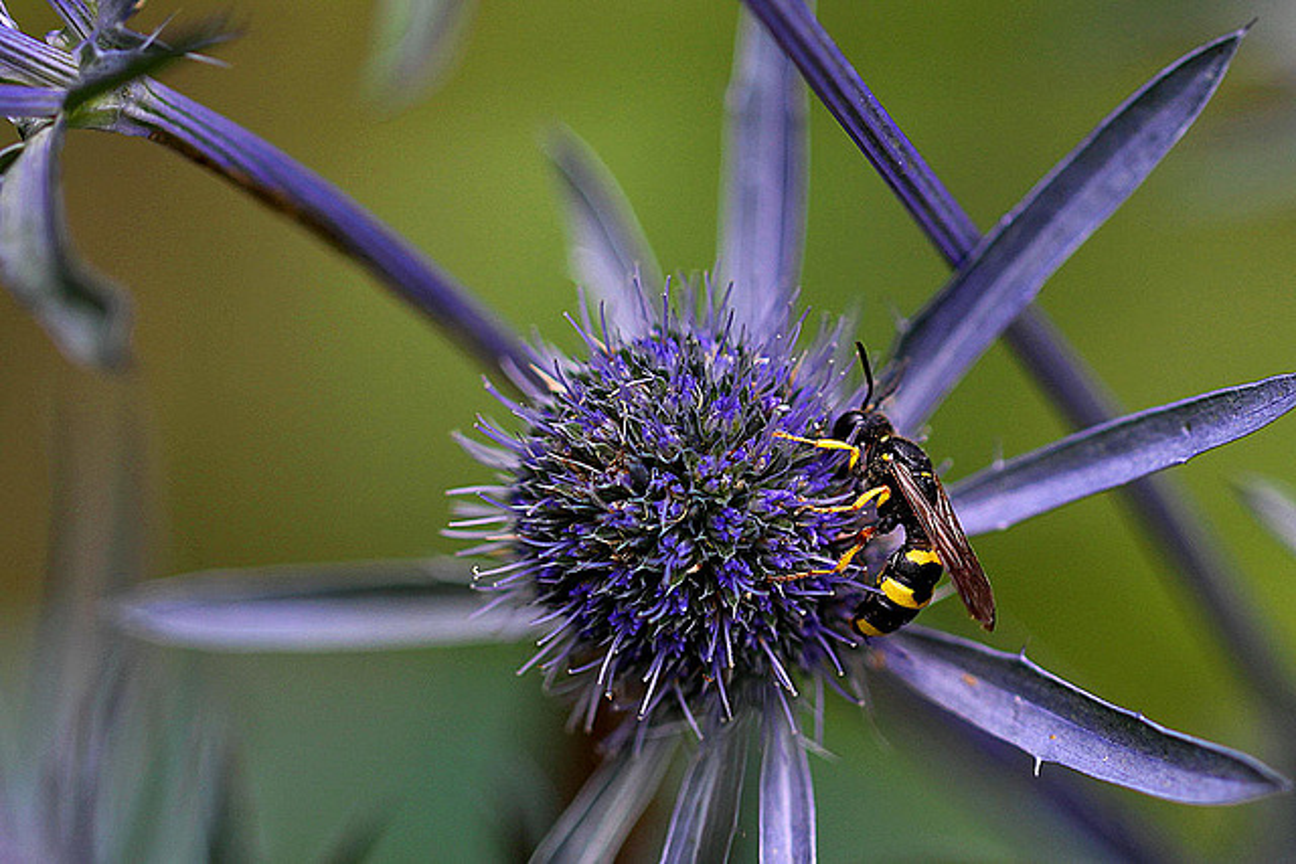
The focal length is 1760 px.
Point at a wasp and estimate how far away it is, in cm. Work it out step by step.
Location: (906, 510)
Endpoints: (855, 342), (985, 628)
Apparent span = √((985 − 855)² + (628 − 342)²) = 314 px
True span ≈ 1.2 cm
Distance from the camera = focal length × true span / apparent span = 1760 × 1.2 / 314 = 6.7 cm
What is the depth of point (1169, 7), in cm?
9.8
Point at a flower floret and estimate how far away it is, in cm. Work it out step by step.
Location: (681, 523)
Endpoints: (669, 320), (689, 717)
Apparent span = √((689 − 669)² + (717 − 320)²) = 398 px
True span ≈ 1.6 cm
Distance from the camera = focal length × true span / apparent span = 1760 × 1.6 / 398 = 7.1 cm
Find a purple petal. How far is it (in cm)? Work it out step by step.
Location: (320, 610)
Endpoints: (114, 610), (527, 614)
Apparent span = √((527 − 114)² + (614 − 610)²) = 413 px
True span ≈ 1.8 cm
Distance from the camera = focal length × true span / apparent span = 1760 × 1.8 / 413 = 7.7 cm
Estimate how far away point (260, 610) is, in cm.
7.9
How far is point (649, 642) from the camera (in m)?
0.069
